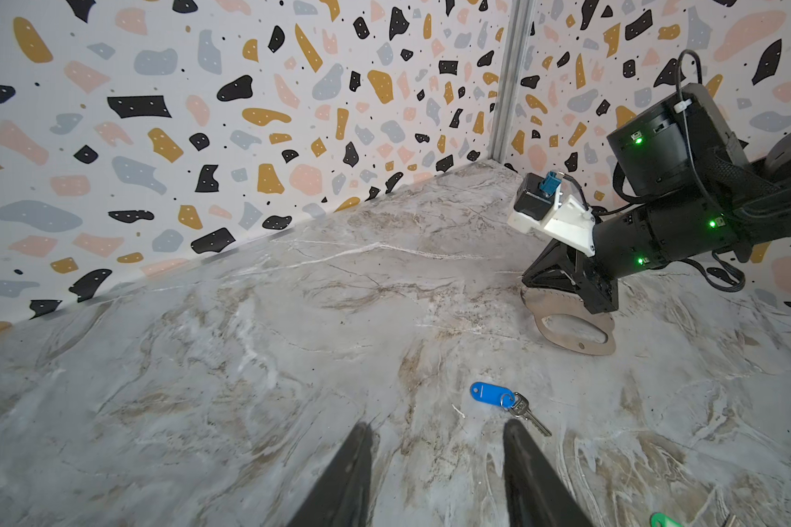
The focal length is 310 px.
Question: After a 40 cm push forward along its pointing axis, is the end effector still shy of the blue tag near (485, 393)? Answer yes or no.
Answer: No.

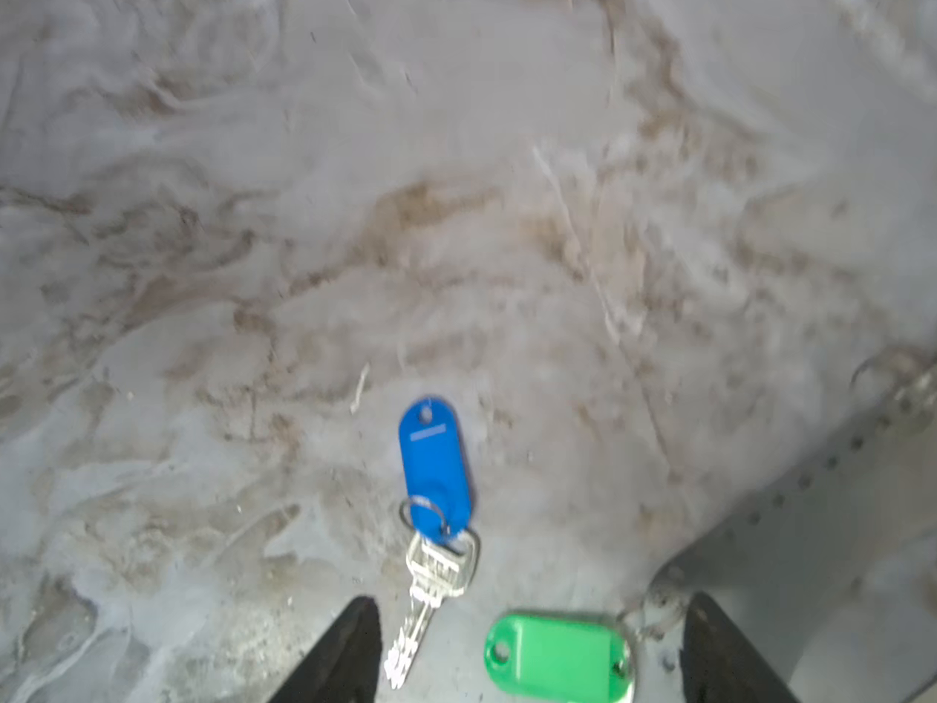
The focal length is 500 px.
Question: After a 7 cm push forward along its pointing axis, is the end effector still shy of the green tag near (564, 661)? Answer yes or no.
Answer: No.

